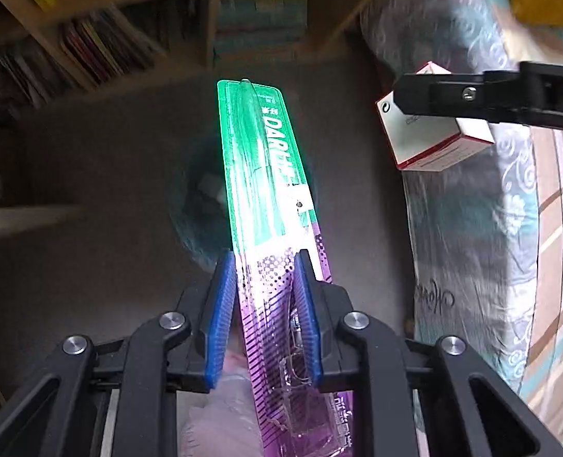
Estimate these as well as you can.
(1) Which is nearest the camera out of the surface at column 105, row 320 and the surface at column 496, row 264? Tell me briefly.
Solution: The surface at column 496, row 264 is the nearer one.
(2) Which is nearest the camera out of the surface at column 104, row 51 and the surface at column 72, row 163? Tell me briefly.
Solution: The surface at column 104, row 51 is the nearer one.
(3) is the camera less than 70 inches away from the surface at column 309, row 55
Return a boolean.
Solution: true
